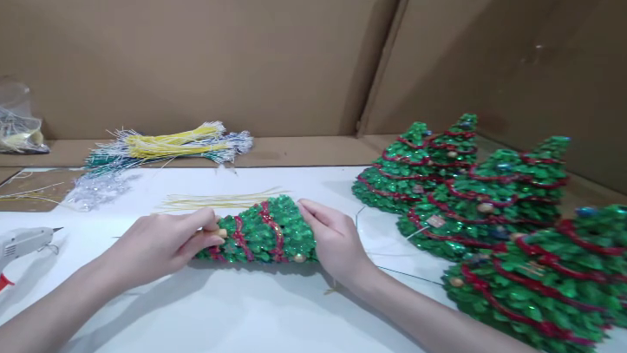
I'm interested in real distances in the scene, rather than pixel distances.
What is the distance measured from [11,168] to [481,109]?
1.052 m

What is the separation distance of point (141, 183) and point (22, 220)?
0.649 ft

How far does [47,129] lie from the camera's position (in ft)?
1.603

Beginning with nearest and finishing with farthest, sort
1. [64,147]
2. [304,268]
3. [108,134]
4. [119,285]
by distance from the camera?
[119,285] → [304,268] → [64,147] → [108,134]

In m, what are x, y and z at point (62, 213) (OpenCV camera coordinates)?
(-0.375, 0.090, 0.333)

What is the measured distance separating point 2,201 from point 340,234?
20.11 inches

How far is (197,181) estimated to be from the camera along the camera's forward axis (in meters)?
0.479

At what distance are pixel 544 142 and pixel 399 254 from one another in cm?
23.4

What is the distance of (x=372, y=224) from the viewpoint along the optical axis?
465 mm

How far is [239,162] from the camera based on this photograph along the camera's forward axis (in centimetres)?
56.2

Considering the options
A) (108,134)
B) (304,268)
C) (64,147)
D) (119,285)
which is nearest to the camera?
(119,285)

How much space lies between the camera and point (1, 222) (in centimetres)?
28.5

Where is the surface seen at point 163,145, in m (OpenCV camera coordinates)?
(-0.289, -0.077, 0.493)

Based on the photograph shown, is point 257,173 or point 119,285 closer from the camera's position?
point 119,285

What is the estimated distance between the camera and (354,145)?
0.722 meters

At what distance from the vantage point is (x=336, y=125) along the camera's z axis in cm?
73.8

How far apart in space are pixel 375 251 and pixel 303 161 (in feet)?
0.872

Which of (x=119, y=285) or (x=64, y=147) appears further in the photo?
(x=64, y=147)

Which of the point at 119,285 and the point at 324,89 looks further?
the point at 324,89

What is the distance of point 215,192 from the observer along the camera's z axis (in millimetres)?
464

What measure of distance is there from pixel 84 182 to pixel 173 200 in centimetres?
18.3

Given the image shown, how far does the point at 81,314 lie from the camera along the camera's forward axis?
0.626ft

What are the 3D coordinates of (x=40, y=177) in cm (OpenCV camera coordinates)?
(-50.3, 1.9, 38.2)
